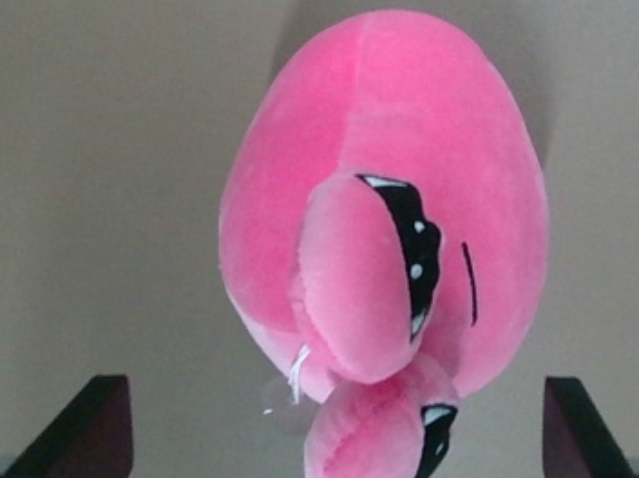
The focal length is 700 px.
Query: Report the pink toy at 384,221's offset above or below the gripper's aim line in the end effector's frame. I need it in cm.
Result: Move the gripper 4 cm up.
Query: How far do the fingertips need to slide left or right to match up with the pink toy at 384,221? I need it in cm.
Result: Probably 1 cm right.
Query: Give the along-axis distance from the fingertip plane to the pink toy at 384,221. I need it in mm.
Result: I'd say 39 mm.
